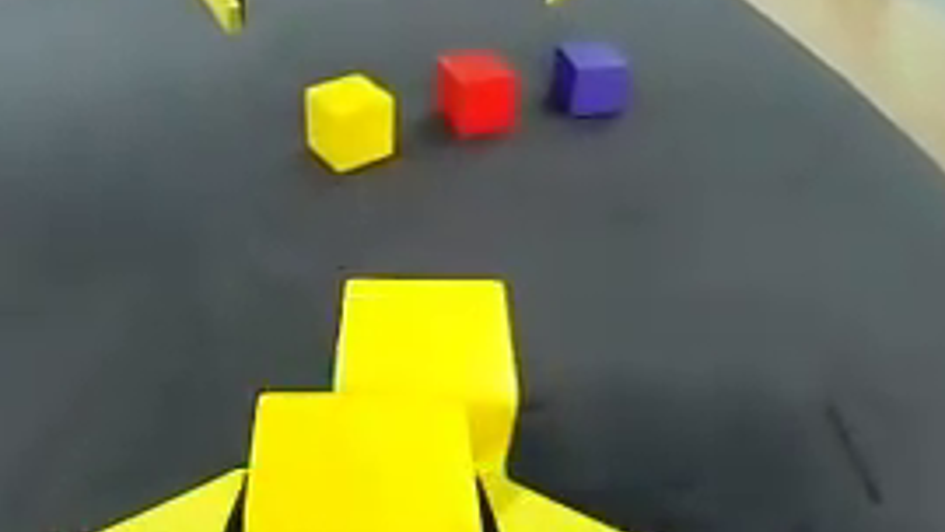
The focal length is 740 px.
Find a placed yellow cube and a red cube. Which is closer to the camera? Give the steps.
Placed yellow cube: pixel (432, 341), depth ≈ 12.9 cm
Red cube: pixel (474, 78), depth ≈ 35.0 cm
Depths: 12.9 < 35.0
Closer: placed yellow cube
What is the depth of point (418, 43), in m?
0.453
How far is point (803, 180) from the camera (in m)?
0.332
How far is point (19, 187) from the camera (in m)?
0.325
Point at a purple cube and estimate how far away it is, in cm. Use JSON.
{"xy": [589, 71], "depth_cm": 36.7}
